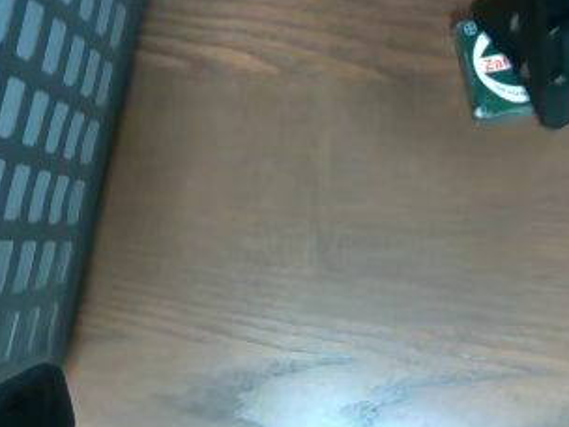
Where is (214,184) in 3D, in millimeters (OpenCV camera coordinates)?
(-45, -20, 412)

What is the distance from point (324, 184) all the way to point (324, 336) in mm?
97

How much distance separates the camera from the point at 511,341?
0.37 m

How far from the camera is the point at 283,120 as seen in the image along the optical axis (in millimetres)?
407

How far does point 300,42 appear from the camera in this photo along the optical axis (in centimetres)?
40.8

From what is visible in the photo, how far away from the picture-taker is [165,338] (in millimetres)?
411

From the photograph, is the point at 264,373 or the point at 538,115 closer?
the point at 538,115

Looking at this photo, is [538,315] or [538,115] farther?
[538,315]

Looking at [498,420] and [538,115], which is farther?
[498,420]

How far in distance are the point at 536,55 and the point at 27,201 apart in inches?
9.75

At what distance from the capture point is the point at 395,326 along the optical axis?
15.07 inches

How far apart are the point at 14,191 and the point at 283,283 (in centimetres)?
16.9

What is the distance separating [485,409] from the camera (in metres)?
0.37

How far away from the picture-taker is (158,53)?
0.43 metres

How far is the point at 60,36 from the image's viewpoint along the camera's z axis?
0.31 metres

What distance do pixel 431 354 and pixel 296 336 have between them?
8.6 centimetres

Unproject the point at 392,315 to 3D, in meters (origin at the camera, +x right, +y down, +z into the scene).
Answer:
(0.069, 0.064, 0.384)

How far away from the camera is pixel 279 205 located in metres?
0.40

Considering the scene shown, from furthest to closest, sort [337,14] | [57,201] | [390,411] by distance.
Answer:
1. [337,14]
2. [390,411]
3. [57,201]

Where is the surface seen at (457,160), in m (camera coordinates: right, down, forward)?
(0.112, -0.034, 0.382)

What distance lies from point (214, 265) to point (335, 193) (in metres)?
0.09

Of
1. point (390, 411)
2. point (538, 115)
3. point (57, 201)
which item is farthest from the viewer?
point (390, 411)

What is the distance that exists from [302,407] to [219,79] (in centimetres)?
22.1
